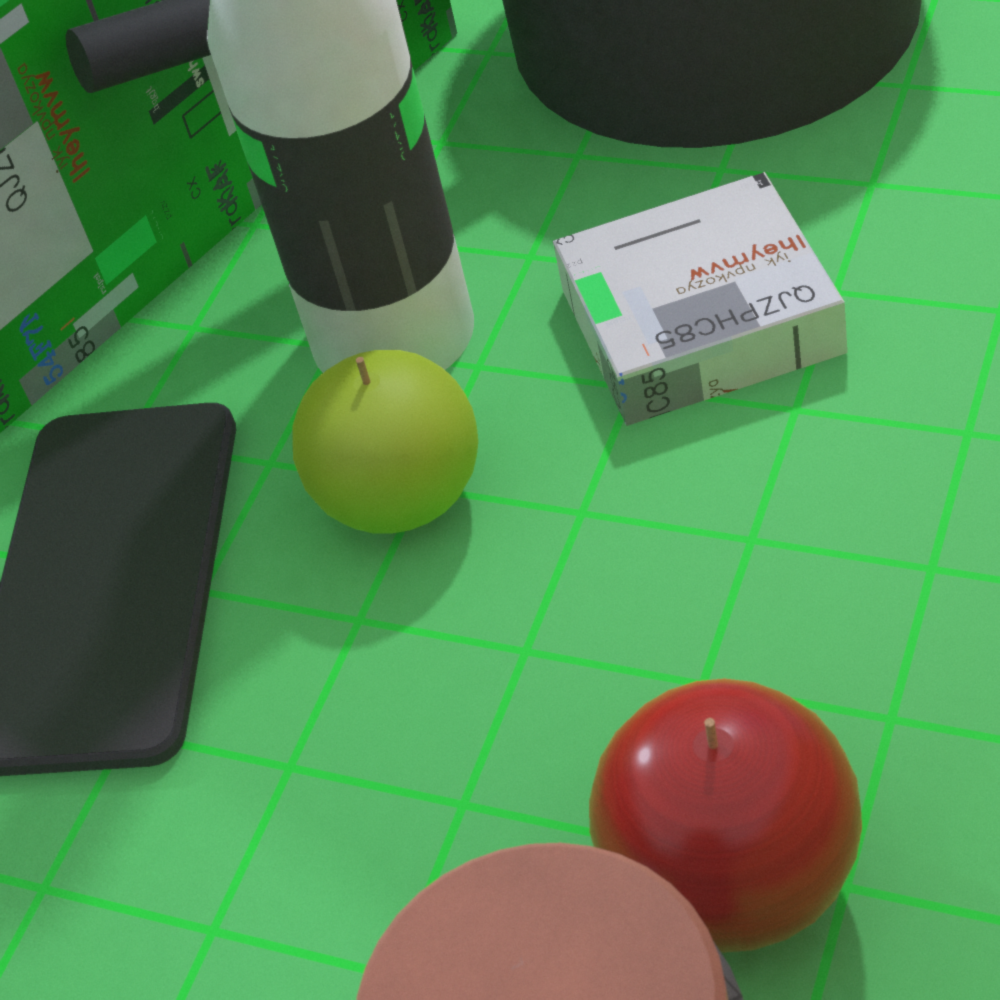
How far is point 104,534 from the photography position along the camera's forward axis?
0.683 m

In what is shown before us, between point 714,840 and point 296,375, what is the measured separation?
0.938 ft

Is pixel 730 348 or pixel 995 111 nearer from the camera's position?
pixel 730 348

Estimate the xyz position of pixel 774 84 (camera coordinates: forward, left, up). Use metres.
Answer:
(0.752, -0.101, 0.153)

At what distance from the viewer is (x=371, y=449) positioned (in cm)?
63.3

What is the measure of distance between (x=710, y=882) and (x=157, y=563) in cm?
24.2

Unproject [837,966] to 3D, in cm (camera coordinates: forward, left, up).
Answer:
(54.5, -9.0, -12.5)

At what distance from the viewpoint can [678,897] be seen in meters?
0.402

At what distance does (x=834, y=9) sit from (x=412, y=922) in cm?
44.4

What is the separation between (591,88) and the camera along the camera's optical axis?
77.1cm

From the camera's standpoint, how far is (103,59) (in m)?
0.671

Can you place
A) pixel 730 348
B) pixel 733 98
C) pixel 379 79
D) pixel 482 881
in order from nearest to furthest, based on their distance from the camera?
1. pixel 482 881
2. pixel 379 79
3. pixel 730 348
4. pixel 733 98

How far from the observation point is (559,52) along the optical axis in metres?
0.769

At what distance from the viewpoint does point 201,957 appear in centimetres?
58.0

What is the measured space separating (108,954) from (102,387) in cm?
23.5

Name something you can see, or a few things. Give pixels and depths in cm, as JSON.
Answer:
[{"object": "box", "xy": [700, 298], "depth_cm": 68.4}]

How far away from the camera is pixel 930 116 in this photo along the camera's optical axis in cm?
76.3

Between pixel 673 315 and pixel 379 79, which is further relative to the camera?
pixel 673 315
